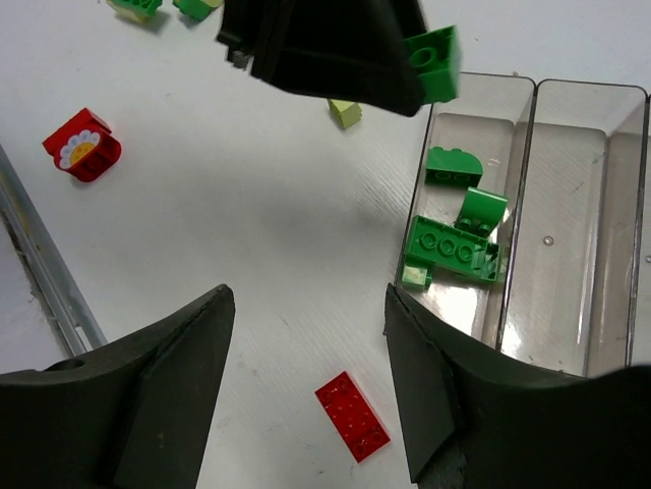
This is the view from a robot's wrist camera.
**Which sideways error, right or left from the camera's view, does the gripper have when the dark green lego at (434, 50) is the reference?
1) right 2) left**
2

**Which way, left or right, would I slide the gripper in a photo edit to move it toward the dark green lego at (434, 50)?
1) left 2) right**
2

**If a radar at the camera scanned the scene, which of the pale yellow-green lego at (347, 112) or the dark green lego at (434, 50) would give the longer echo delay?
1) the pale yellow-green lego 2) the dark green lego**
1

